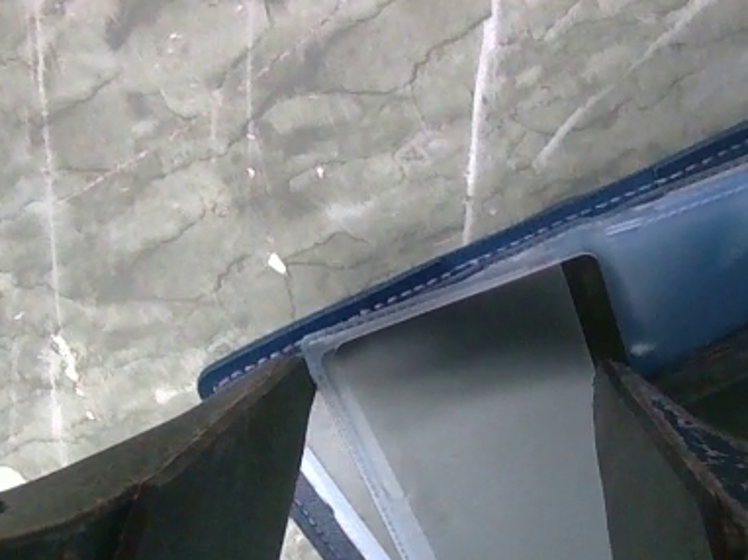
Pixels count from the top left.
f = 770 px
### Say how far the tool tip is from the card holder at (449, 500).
3.5cm

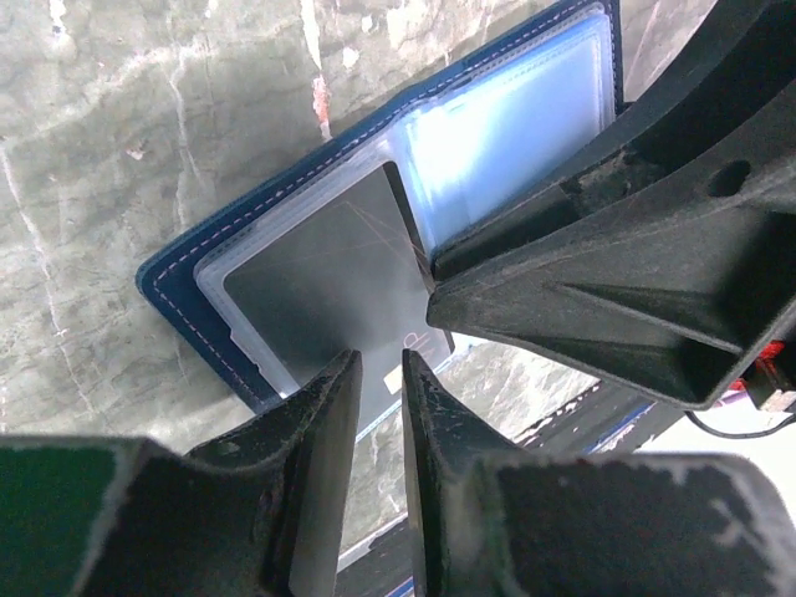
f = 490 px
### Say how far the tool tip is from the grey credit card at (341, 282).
3.2cm

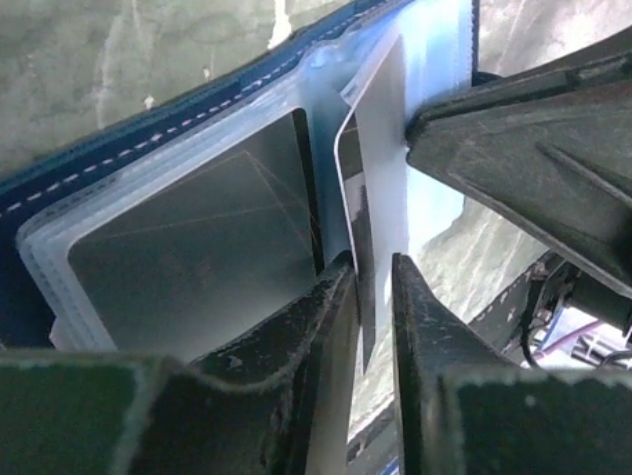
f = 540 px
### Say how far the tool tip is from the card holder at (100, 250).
7.9cm

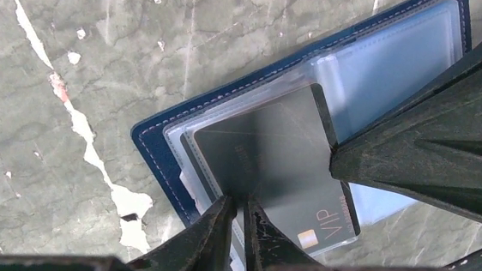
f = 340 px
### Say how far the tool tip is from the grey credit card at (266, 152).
2.5cm

